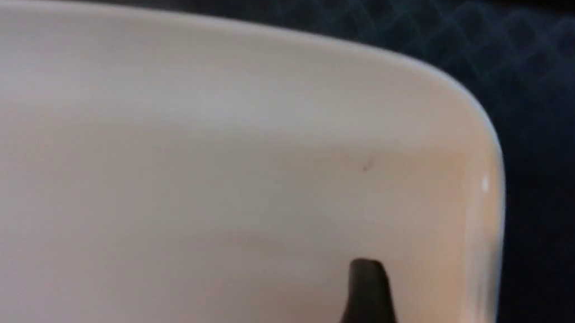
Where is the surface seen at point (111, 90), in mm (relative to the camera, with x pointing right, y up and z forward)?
(-57, 23, 167)

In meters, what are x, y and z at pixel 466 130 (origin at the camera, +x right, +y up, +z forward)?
(0.057, 0.010, 0.160)

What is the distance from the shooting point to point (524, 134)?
0.16 metres

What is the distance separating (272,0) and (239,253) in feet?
0.27

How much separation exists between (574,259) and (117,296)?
152 mm

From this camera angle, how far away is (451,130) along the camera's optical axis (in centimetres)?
16.1

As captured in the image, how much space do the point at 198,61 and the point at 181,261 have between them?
0.217 ft

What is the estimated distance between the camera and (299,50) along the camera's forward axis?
0.16 meters

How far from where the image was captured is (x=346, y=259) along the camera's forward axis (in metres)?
0.17

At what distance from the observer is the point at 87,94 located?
16.8 centimetres

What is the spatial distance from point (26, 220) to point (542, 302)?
0.17 m

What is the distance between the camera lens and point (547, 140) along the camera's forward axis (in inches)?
6.21

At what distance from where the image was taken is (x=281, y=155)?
6.51 inches

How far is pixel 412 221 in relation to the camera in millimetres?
164

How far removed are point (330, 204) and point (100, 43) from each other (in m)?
0.09

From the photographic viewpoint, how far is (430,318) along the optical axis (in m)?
0.17

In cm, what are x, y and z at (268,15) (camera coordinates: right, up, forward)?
(-0.6, 4.5, 15.7)

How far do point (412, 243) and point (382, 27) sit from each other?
7.0 centimetres
